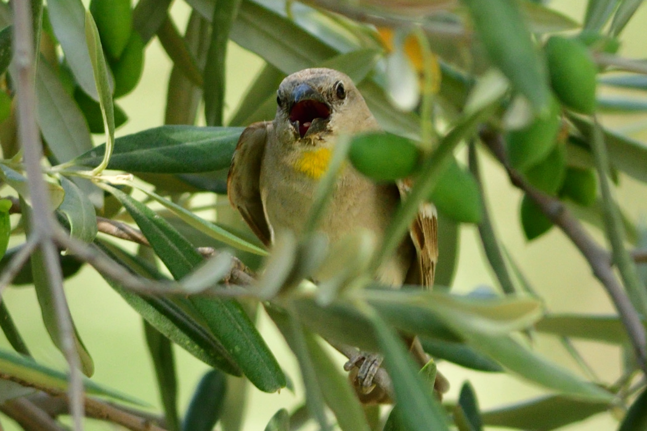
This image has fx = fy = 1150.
Which one is closer to the lens, the surface at (310,115) or the surface at (62,103), in this image?
Answer: Comparing how far the surface at (310,115) and the surface at (62,103) are from the camera, the nearer is the surface at (62,103).
please estimate depth for the green olive fruit located at (572,73)
No need to be exact.
Answer: As far as I can tell, the green olive fruit located at (572,73) is 25 centimetres from the camera.
Kindly provide the distance between the green leaf located at (208,308) and the green olive fruit located at (572,73). No need to be exact.
Answer: The straight-line distance between the green leaf located at (208,308) and the green olive fruit located at (572,73) is 10 centimetres.
Tell me the distance between the surface at (62,103) and the surface at (115,47). No need to be exact.
Answer: The Euclidean distance from the surface at (62,103) to the surface at (115,47) measures 2 centimetres.
Measure the surface at (310,115) to the surface at (76,26), straight line. No need to be exact.
Answer: The distance of the surface at (310,115) from the surface at (76,26) is about 10 centimetres.
